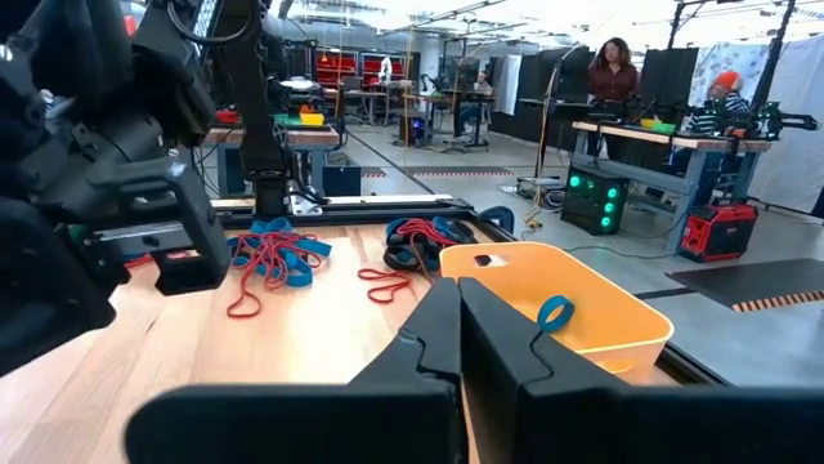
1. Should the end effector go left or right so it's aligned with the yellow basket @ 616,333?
I'm going with right.
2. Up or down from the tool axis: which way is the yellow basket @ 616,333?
It's down.
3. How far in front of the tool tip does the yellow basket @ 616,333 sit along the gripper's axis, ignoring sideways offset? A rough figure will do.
0.23 metres from the fingertips.
